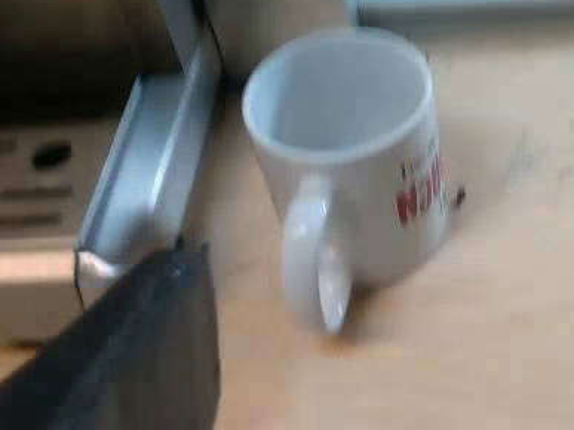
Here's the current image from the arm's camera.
Input: how far apart the white mug seen at [340, 119] and the espresso machine seen at [70, 65]
Output: About 0.143 m.
Input: How long is the white mug seen at [340, 119], measured along its longest visible side?
Output: About 0.120 m.
Input: What's the white mug seen at [340, 119]'s width?
Output: About 0.074 m.
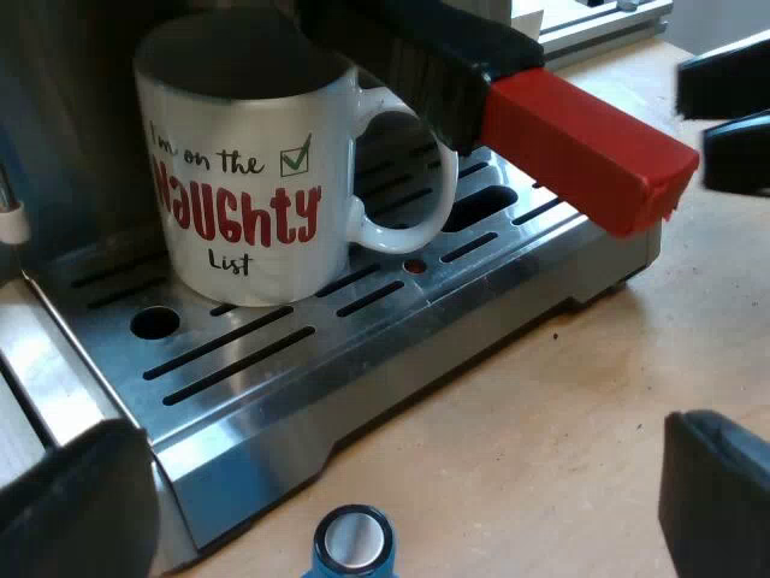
Input: how far apart the mug seen at [255, 114] and the red-ended handle seen at [621, 171]
Output: About 0.141 m.
Input: How long is the red-ended handle seen at [621, 171], measured along its longest visible side?
Output: About 0.048 m.
Input: What's the red-ended handle seen at [621, 171]'s width?
Output: About 0.023 m.
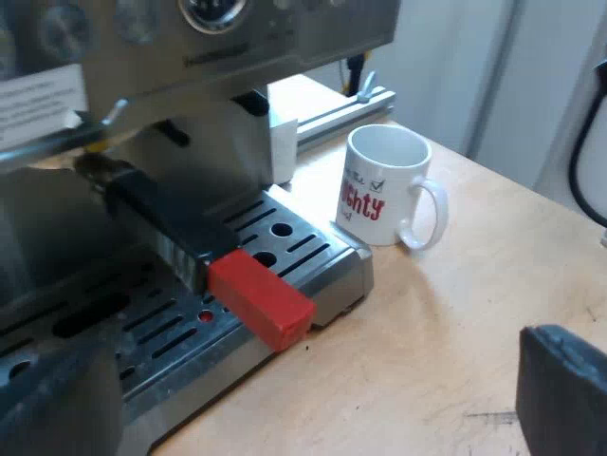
Input: how far apart the mug seen at [389, 157] and the espresso machine seen at [101, 121]
Output: About 0.391 m.
Input: What's the mug seen at [389, 157]'s width?
Output: About 0.099 m.
